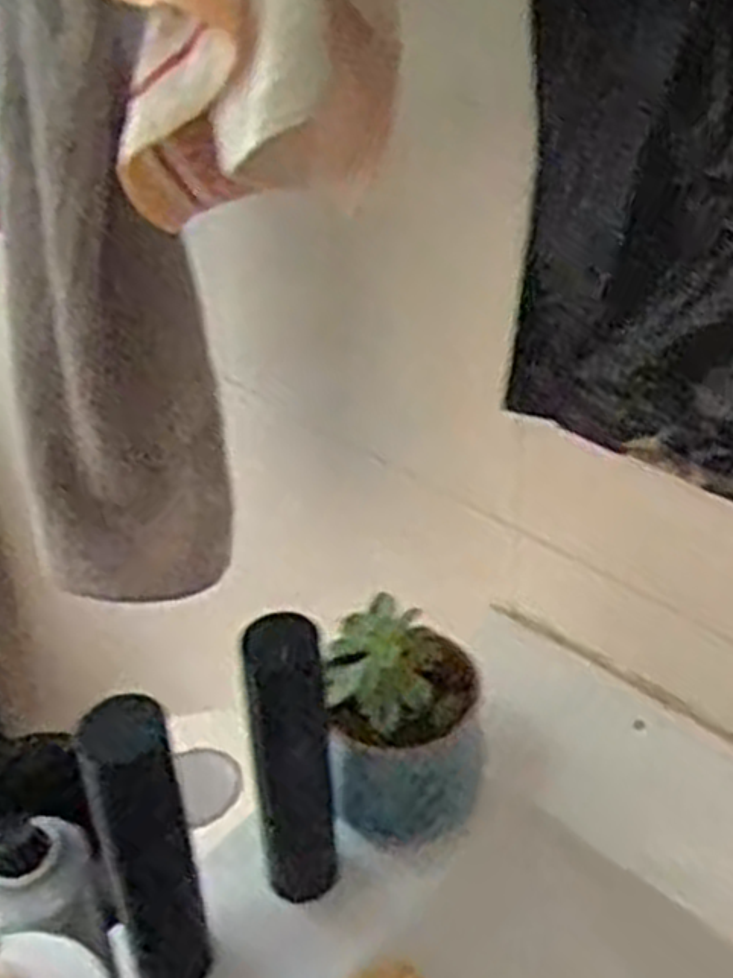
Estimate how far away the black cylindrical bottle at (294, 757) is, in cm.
63.2
